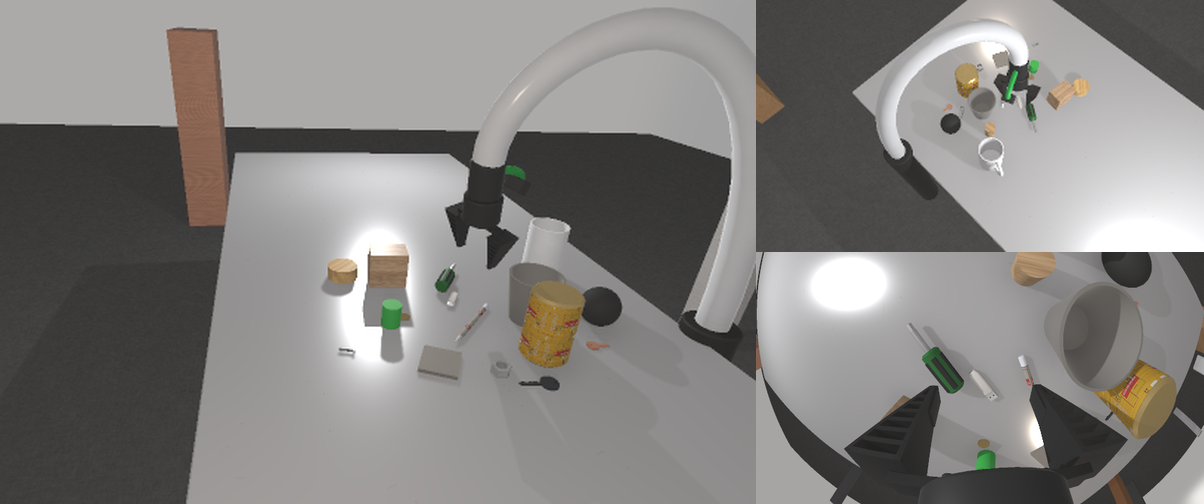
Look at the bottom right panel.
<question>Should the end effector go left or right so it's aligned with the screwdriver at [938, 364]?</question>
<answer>left</answer>
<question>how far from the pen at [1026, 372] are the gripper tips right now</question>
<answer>9.1cm</answer>
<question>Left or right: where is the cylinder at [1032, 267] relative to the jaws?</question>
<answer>right</answer>
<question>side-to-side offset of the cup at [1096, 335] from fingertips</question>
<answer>13.4cm to the right</answer>
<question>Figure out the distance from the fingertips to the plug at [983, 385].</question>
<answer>8.6cm</answer>
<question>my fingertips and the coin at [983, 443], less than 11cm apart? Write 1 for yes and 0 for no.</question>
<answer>0</answer>
